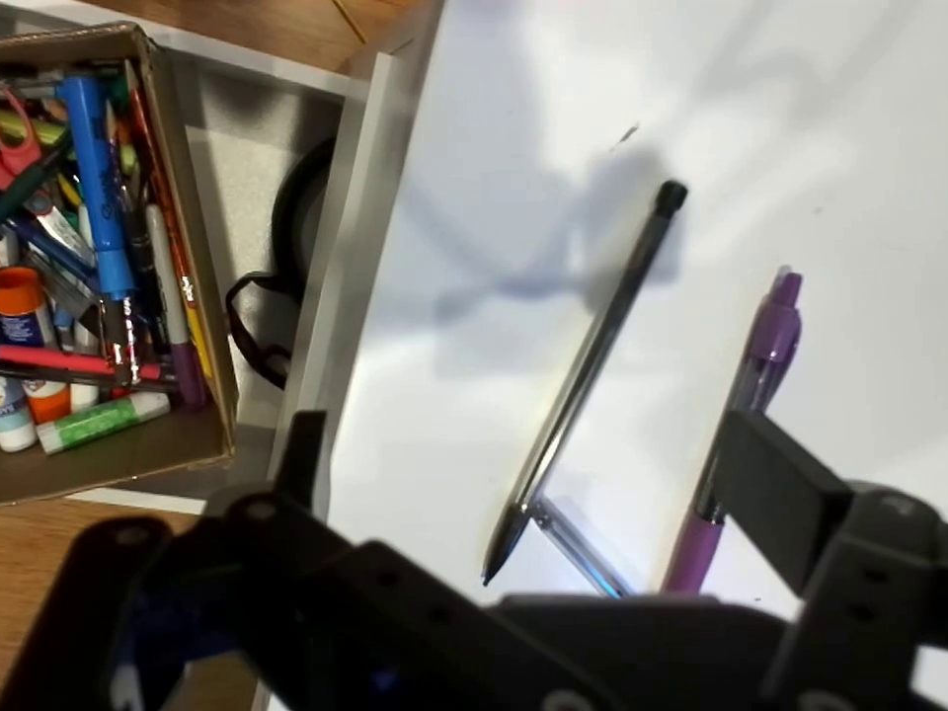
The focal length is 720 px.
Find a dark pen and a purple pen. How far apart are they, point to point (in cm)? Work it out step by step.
Dark pen: at (601, 337), depth ≈ 23.0 cm
Purple pen: at (776, 322), depth ≈ 23.4 cm
Difference across the image ≈ 5.8 cm
Depth difference = 23.4 − 23.0 = 0.4 cm
Distance = √(difference across the image² + depth difference²) = √(5.8² + 0.4²) = 5.8 cm
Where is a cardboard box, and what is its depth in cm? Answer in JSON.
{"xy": [184, 440], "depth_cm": 44.5}
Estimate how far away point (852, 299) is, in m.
0.24
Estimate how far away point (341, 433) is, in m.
0.23
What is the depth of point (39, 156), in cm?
40.9
